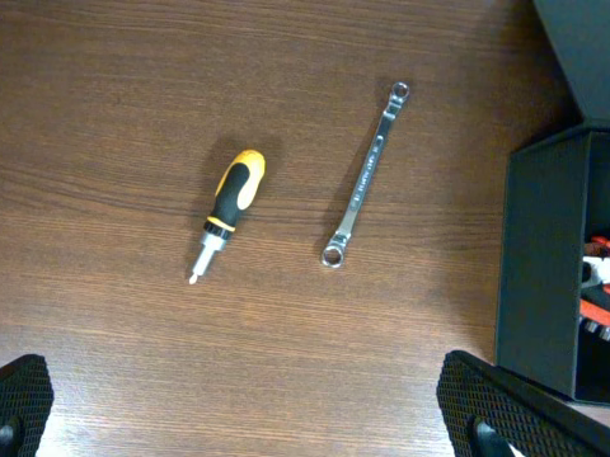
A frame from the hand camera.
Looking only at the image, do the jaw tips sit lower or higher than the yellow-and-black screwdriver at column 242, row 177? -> lower
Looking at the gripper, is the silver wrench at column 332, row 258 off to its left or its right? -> right
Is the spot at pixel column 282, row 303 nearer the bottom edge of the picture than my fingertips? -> no
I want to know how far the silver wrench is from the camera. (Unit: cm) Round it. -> approximately 35 cm
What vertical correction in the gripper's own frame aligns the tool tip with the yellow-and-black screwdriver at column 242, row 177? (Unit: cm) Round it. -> down by 3 cm
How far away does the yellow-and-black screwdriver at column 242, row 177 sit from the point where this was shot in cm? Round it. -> approximately 32 cm
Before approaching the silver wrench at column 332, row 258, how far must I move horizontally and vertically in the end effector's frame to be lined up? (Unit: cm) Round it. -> right by 7 cm; down by 10 cm
